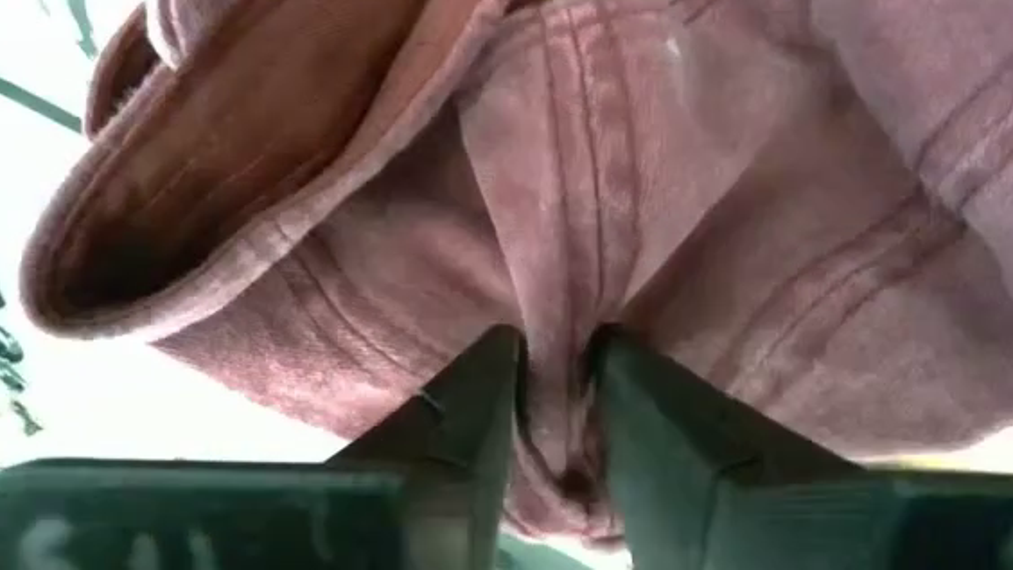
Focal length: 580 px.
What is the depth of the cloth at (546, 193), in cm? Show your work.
Real span ≈ 9.5 cm
Opposite edges: (546, 0), (546, 534)
Span in pixels = 534 − 0 = 534 px
Depth = focal length × real span / span in pixels = 580 × 9.5 / 534 = 10.3 cm
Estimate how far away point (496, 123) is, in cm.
10.5
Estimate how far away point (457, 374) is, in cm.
8.2
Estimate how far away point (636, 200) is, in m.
0.101
